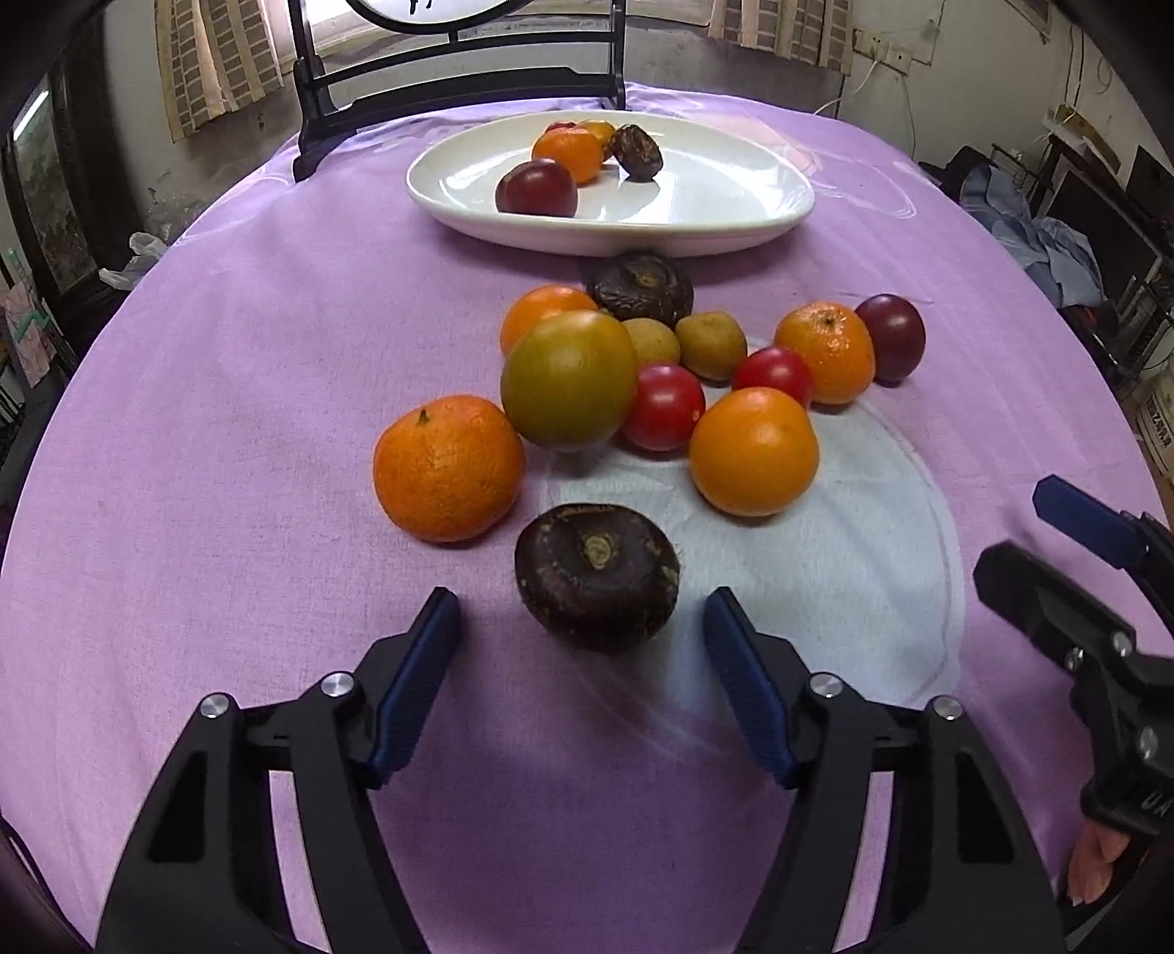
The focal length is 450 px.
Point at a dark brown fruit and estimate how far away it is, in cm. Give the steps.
Location: (596, 571)
Endpoints: (515, 575), (678, 582)
Size in pixels = sqrt((678 - 515)**2 + (582 - 575)**2) = 163 px
Real size ~ 4.0 cm
Depth = focal length * real size / size in pixels = 450 * 4.0 / 163 = 11.0 cm
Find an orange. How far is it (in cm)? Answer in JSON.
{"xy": [450, 465], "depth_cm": 11.0}
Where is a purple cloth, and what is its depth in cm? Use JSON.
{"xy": [202, 534], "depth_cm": 12.8}
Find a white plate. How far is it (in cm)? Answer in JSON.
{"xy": [723, 194], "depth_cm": 24.7}
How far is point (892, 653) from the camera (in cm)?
11.0
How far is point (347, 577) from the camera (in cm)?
12.4
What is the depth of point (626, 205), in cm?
23.1
